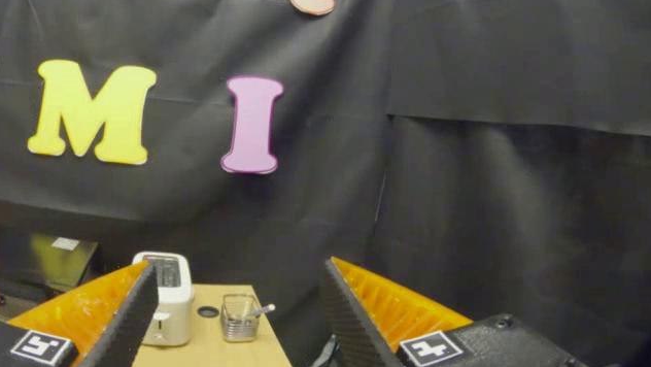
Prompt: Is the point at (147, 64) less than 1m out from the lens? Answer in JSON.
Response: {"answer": true}

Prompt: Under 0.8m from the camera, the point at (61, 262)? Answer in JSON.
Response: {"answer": true}

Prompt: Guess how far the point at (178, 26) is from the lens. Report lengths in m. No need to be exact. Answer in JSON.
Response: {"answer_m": 0.75}

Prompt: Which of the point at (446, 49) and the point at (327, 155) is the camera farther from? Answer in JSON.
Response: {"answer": "point at (327, 155)"}

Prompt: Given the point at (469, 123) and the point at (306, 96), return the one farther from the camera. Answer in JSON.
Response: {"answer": "point at (306, 96)"}

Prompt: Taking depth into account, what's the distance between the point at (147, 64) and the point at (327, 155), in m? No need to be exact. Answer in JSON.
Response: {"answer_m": 0.61}

